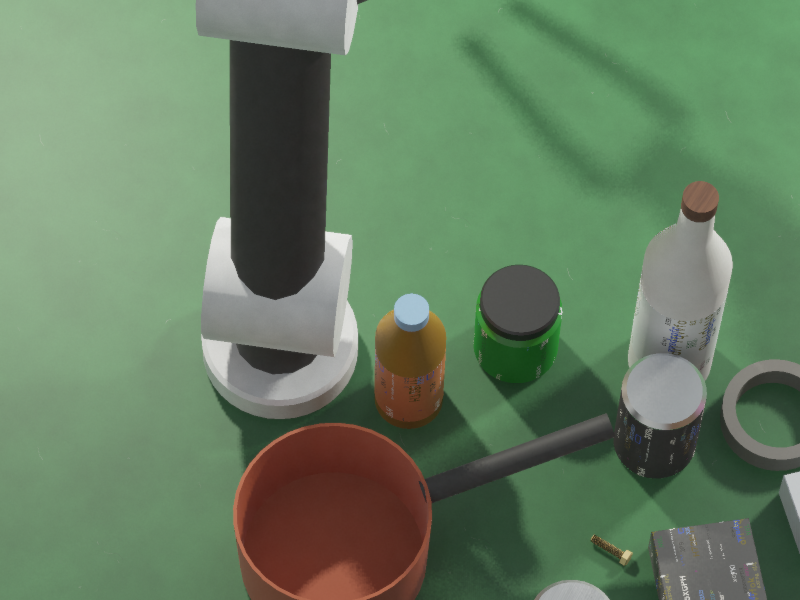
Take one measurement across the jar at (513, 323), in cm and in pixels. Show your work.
Physical size ≈ 7.5 cm
Opposite edges: (475, 319), (560, 328)
Apparent size = sqrt((560 - 475)^2 + (328 - 319)^2) = 85 px
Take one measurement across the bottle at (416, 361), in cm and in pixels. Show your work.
Physical size ≈ 6.0 cm
Opposite edges: (375, 360), (444, 362)
Apparent size = sqrt((444 - 375)^2 + (362 - 360)^2) = 69 px
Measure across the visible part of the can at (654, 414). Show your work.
Physical size ≈ 7.3 cm
Opposite edges: (618, 409), (700, 422)
Apparent size = sqrt((700 - 618)^2 + (422 - 409)^2) = 83 px
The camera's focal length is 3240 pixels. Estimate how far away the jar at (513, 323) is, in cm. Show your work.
Depth = focal length * physical size / apparent size = 3240 * 7.5 / 85 = 285.9 cm
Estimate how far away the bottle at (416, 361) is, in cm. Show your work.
Depth = focal length * physical size / apparent size = 3240 * 6.0 / 69 = 281.7 cm
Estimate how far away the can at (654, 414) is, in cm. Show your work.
Depth = focal length * physical size / apparent size = 3240 * 7.3 / 83 = 285.0 cm
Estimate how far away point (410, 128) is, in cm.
304.9
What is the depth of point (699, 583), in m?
2.80
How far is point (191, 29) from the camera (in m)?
3.10
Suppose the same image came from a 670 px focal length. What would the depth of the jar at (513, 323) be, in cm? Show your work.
Depth = focal length * physical size / apparent size = 670 * 7.5 / 85 = 59.1 cm
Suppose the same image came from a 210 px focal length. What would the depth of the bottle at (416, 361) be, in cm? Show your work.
Depth = focal length * physical size / apparent size = 210 * 6.0 / 69 = 18.3 cm
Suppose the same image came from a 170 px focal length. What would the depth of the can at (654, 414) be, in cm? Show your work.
Depth = focal length * physical size / apparent size = 170 * 7.3 / 83 = 15.0 cm
